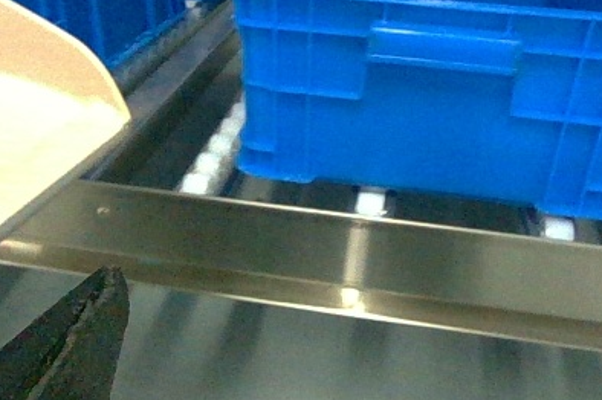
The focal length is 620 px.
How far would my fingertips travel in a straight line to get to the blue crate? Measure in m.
0.337 m

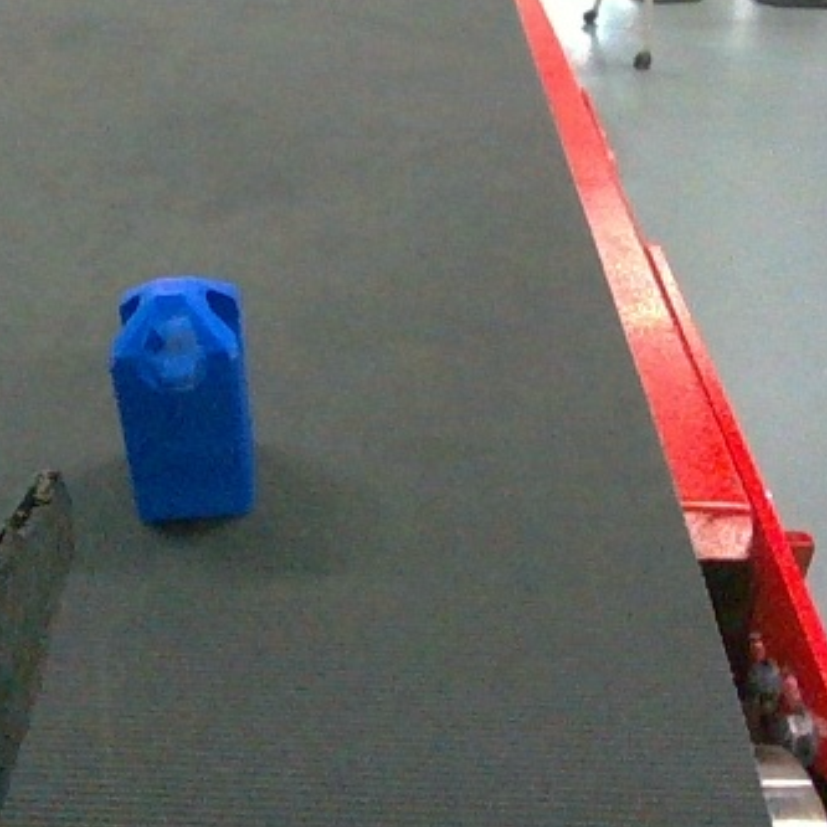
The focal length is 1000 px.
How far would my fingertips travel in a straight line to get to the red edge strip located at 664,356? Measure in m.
0.428 m

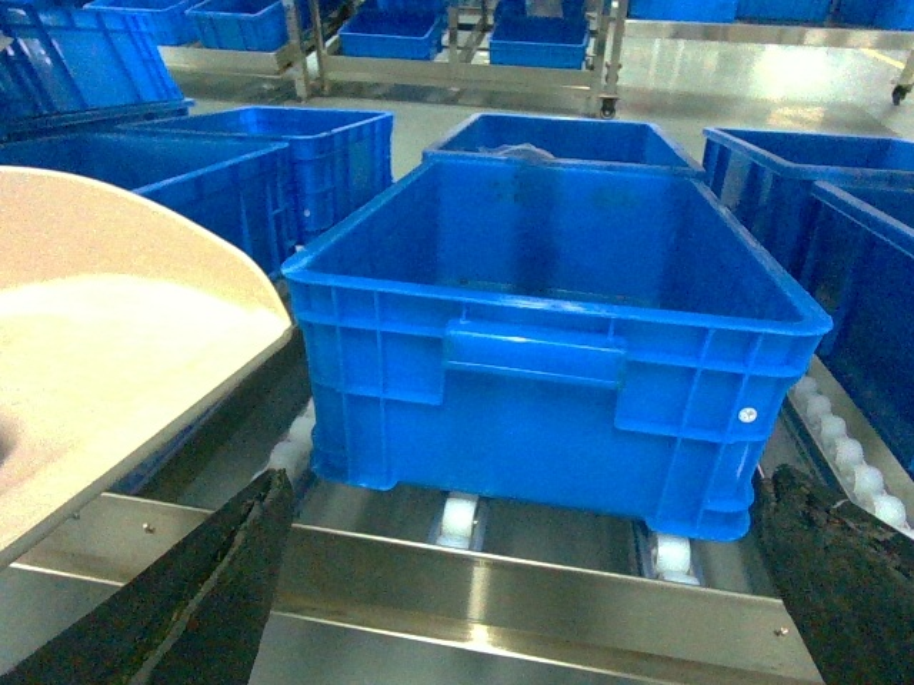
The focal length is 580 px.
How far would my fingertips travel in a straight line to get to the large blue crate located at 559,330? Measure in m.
0.235 m

